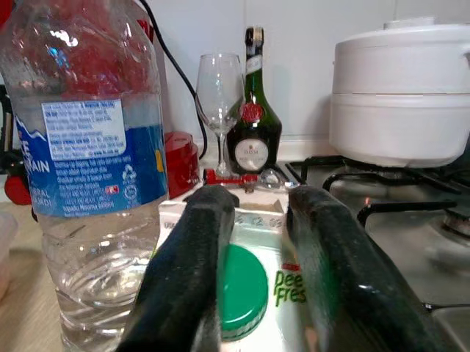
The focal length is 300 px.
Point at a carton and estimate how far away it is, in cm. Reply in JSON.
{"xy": [286, 285], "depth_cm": 9.9}
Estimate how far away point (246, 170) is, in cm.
49.1
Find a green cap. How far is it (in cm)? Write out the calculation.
Location: (242, 296)
Edge pixels: (244, 336), (247, 249)
Size in pixels = sqrt((247 - 244)^2 + (336 - 249)^2) = 87 px
Physical size: about 2.8 cm
Distance from the camera = focal length * physical size / size in pixels = 300 * 2.8 / 87 = 9.7 cm
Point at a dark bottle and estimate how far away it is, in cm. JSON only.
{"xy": [253, 120], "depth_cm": 47.3}
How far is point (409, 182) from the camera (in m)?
0.390
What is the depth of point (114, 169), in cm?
11.6
